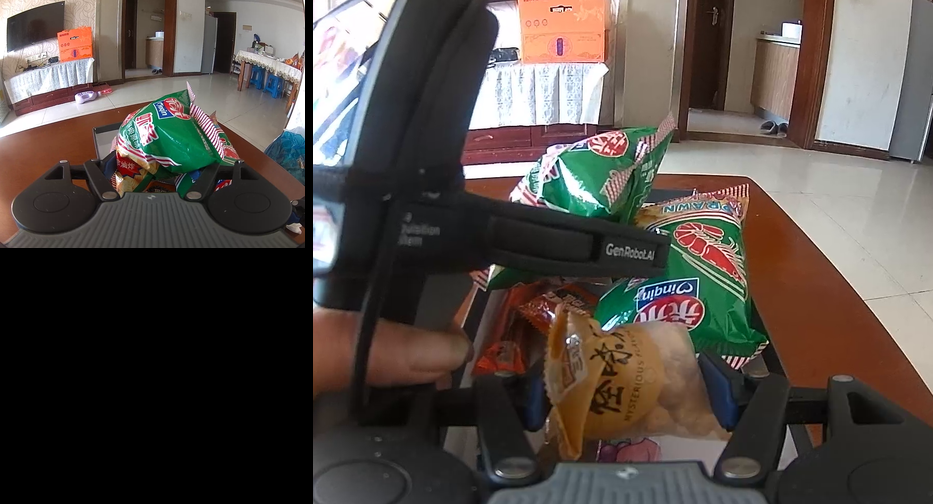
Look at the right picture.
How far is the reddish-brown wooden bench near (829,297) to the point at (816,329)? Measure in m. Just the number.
0.05
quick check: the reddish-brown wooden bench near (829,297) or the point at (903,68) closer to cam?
reddish-brown wooden bench near (829,297)
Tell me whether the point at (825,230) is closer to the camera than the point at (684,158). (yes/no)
yes
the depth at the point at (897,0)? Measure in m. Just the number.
1.85
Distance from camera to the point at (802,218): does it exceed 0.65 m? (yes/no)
yes
